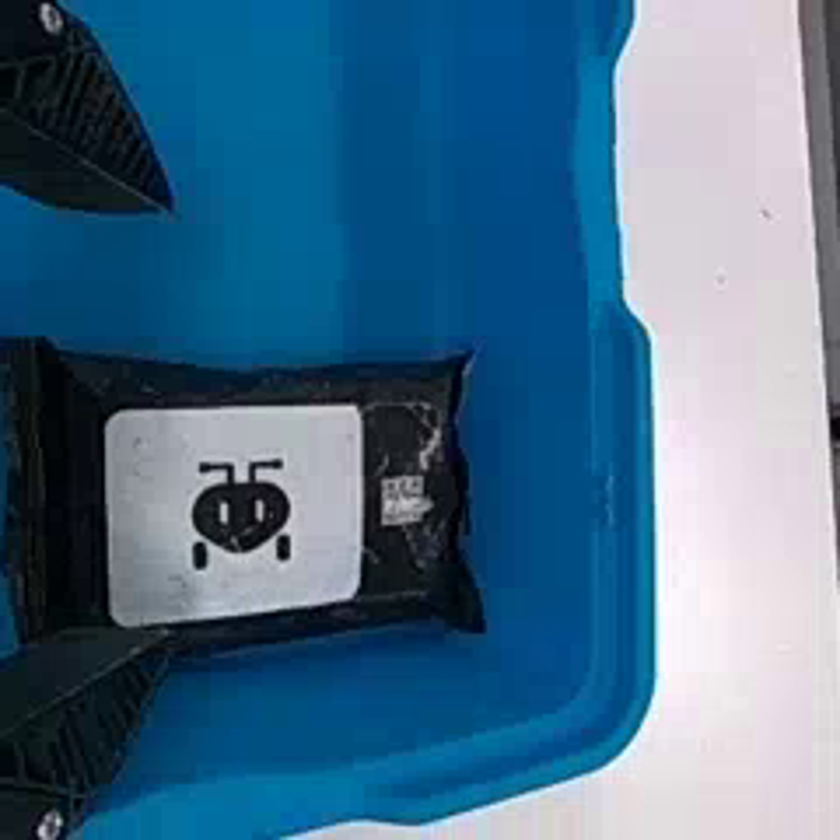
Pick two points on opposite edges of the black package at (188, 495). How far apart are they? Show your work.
Real size ≈ 12.1 cm
Edge pixels: (8, 495), (463, 495)
Size in pixels = 463 - 8 = 455 px
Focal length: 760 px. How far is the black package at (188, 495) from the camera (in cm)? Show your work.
Distance from the camera = focal length × real size / size in pixels = 760 × 12.1 / 455 = 20.2 cm
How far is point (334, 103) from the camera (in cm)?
25.3
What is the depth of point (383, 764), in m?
0.178
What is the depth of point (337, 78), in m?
0.255
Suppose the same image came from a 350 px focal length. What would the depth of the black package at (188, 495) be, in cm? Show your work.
Distance from the camera = focal length × real size / size in pixels = 350 × 12.1 / 455 = 9.3 cm
